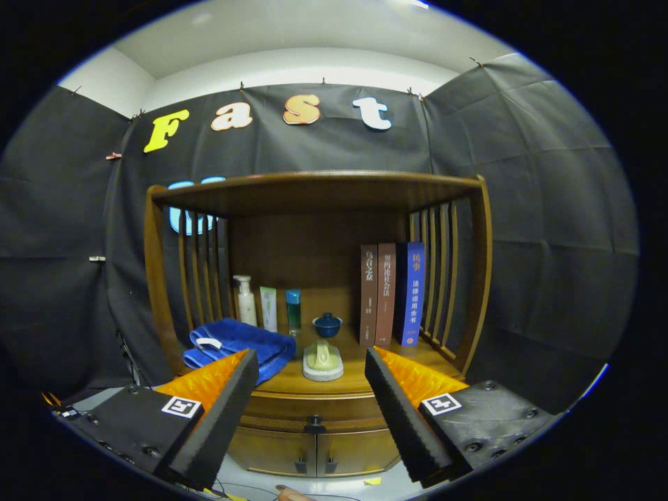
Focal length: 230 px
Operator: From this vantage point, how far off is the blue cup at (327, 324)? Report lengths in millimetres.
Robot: I'd say 526 millimetres.
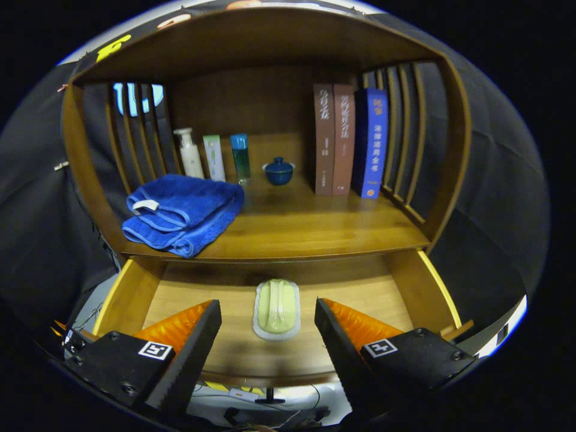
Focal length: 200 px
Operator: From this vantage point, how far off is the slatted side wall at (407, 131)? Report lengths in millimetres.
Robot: I'd say 288 millimetres.
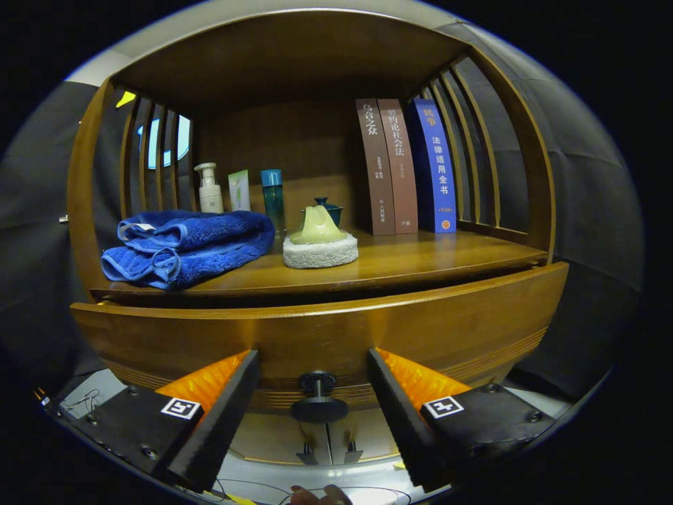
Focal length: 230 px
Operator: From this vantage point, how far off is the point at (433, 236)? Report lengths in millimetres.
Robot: I'd say 307 millimetres.
